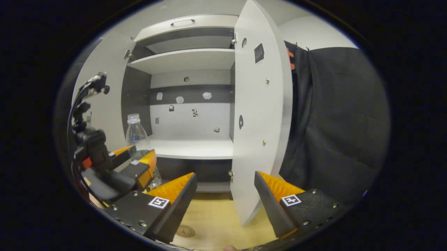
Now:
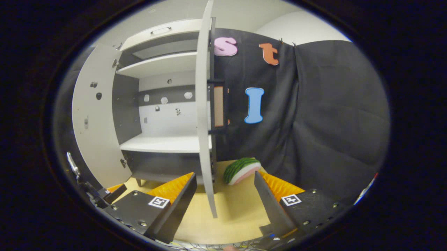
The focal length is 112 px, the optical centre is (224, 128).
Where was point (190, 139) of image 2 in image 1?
[207, 144]
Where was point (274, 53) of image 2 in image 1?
[291, 57]
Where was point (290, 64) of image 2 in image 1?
[305, 69]
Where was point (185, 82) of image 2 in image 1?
[204, 81]
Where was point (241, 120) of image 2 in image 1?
hidden
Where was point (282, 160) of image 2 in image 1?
[293, 165]
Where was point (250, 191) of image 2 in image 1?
hidden
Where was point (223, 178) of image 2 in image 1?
hidden
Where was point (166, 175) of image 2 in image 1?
hidden
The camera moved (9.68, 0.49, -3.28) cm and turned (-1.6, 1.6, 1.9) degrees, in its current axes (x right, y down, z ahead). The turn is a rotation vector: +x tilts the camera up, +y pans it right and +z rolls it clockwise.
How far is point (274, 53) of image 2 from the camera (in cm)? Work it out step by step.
In image 1: (291, 57)
Lens distortion: too large to triangulate
Depth by eye ~ 65.0 cm
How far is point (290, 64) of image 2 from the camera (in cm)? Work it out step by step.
In image 1: (305, 69)
Lens distortion: too large to triangulate
Depth by eye ~ 67.8 cm
